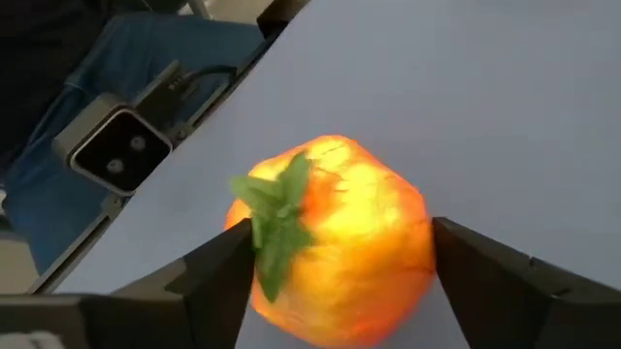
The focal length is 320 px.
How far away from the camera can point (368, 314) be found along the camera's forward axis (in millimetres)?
89

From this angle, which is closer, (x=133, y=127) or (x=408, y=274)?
(x=408, y=274)

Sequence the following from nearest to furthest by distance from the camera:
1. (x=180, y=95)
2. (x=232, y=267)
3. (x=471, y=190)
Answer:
(x=232, y=267), (x=471, y=190), (x=180, y=95)

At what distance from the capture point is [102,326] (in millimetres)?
38

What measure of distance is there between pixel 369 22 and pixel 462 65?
2.80 inches

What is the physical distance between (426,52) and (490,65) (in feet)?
0.119

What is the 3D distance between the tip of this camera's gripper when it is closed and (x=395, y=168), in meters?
0.064

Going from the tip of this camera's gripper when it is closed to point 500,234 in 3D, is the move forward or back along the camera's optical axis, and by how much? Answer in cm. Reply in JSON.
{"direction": "forward", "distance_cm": 2.8}

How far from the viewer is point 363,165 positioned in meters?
0.099

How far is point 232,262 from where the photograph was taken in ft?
0.260

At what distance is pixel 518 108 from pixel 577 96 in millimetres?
27

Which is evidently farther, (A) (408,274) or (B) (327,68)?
(B) (327,68)

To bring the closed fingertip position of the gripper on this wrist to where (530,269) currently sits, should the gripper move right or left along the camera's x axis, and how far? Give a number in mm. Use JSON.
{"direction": "right", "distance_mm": 37}

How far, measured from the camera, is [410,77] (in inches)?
7.22

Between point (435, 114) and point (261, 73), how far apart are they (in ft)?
0.388

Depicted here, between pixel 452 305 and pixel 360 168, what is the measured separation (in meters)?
0.048

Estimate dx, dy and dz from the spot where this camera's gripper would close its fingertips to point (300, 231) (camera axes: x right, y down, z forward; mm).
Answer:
(-14, -3, -19)

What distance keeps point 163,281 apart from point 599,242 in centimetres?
15.9

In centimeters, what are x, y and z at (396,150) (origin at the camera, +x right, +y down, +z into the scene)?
(4.4, -1.3, 16.5)

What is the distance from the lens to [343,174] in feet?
0.316

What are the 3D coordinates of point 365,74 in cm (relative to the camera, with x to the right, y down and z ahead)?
(3.3, -6.3, 19.3)

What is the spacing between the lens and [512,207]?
5.49 inches

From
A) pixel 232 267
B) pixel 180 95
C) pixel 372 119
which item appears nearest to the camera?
pixel 232 267

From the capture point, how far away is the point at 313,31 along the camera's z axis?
222mm

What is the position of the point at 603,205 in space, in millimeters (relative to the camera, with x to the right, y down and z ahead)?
(122, 12, 130)

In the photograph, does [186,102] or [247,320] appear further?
[186,102]

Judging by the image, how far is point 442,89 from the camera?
17.4 centimetres
